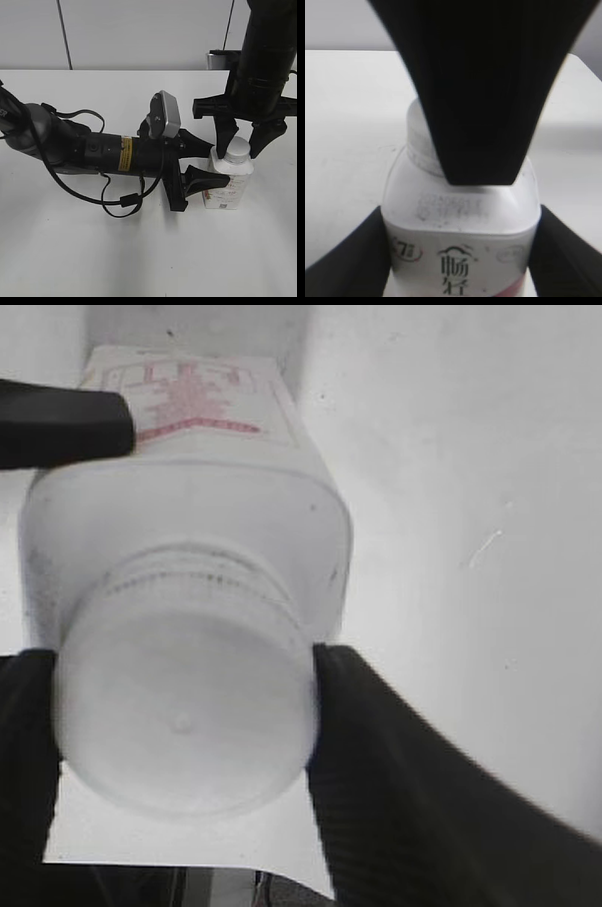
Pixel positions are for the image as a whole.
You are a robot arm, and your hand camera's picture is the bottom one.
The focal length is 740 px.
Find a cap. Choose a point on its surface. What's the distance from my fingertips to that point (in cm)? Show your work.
Where the fingertips would meet: pixel (187, 702), depth ≈ 12.1 cm
Cap: pixel (183, 718), depth ≈ 10.2 cm
Ahead = object depth − fingertip depth = 10.2 − 12.1 = -1.9 cm
Right of the fingertips ≈ 0.0 cm
Down from the fingertips ≈ -0.2 cm
Total distance = √(ahead² + right² + down²) = √((-1.9)² + 0.0² + (-0.2)²) = 1.9 cm
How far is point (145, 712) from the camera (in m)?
0.10
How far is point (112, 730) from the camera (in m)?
0.10
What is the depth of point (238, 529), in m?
0.12
